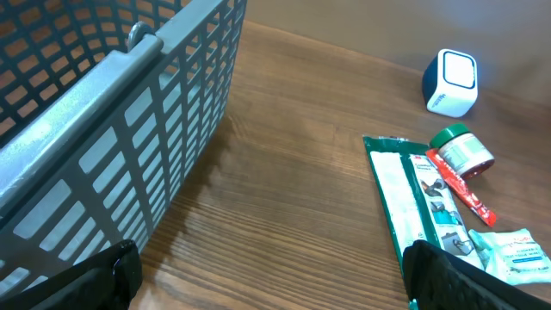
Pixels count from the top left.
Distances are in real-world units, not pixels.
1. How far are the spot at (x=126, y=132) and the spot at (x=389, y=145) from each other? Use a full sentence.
Measured in 3D, the distance from the spot at (x=126, y=132) to the spot at (x=389, y=145) is 456 millimetres.
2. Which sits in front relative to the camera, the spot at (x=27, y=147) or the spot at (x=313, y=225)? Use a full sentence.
Looking at the spot at (x=27, y=147) and the spot at (x=313, y=225), what sits nearer the lens is the spot at (x=27, y=147).
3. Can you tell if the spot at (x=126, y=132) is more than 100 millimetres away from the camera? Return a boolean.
True
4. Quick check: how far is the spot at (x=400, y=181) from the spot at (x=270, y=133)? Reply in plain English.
Straight-line distance, the spot at (x=400, y=181) to the spot at (x=270, y=133): 233 millimetres.
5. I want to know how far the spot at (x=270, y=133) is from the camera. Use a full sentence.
Measured from the camera, the spot at (x=270, y=133) is 488 millimetres away.
